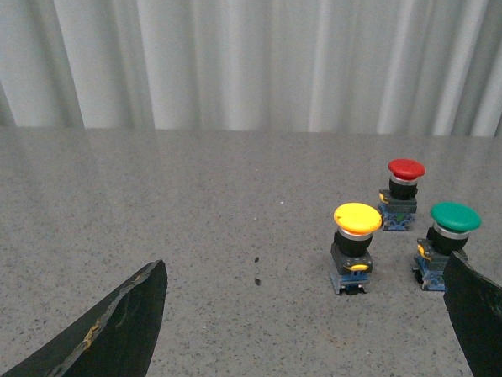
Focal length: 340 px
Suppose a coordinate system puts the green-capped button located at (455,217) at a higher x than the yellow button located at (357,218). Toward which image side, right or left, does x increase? right
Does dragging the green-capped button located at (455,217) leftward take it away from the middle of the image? no
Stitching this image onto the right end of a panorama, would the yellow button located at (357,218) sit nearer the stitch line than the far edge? no
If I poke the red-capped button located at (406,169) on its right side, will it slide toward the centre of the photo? yes
